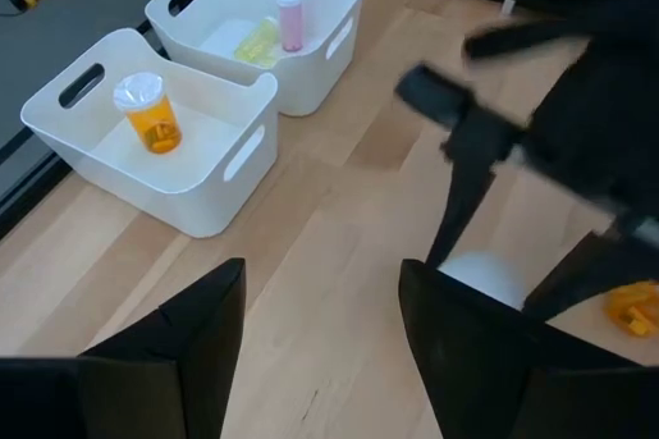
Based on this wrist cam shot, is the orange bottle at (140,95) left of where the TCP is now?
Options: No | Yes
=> Yes
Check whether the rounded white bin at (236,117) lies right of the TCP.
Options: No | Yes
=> No
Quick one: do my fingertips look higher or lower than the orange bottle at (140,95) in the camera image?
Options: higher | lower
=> lower
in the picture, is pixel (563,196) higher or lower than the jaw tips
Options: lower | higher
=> higher
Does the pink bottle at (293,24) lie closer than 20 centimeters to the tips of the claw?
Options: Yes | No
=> No
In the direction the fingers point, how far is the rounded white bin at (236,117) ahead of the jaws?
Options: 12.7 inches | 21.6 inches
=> 12.7 inches
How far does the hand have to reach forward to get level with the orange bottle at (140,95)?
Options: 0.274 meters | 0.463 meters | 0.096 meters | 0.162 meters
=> 0.274 meters
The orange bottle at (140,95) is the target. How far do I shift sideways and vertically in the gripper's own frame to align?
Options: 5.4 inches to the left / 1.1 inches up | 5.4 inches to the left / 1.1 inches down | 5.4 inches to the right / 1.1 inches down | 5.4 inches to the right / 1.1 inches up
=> 5.4 inches to the left / 1.1 inches up
